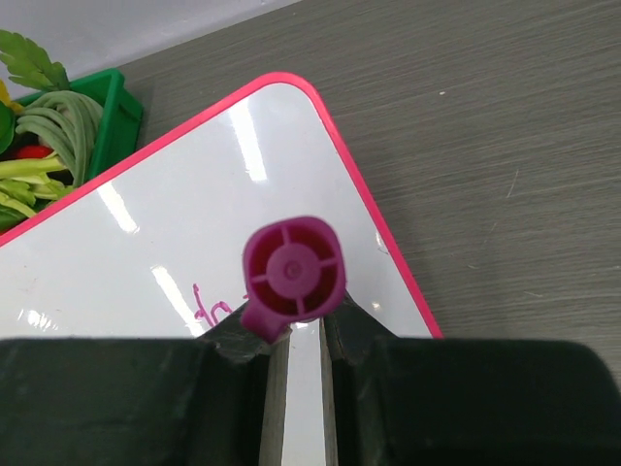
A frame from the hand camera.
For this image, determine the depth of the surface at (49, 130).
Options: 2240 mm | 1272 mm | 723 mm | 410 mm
410 mm
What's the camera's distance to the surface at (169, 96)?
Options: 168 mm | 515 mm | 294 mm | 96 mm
515 mm
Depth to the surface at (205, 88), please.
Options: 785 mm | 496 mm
496 mm
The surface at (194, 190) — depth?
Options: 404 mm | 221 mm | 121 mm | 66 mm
221 mm
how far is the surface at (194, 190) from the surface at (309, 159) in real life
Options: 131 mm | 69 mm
69 mm
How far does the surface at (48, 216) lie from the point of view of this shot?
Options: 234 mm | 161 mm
234 mm
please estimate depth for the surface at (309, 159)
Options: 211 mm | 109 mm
211 mm
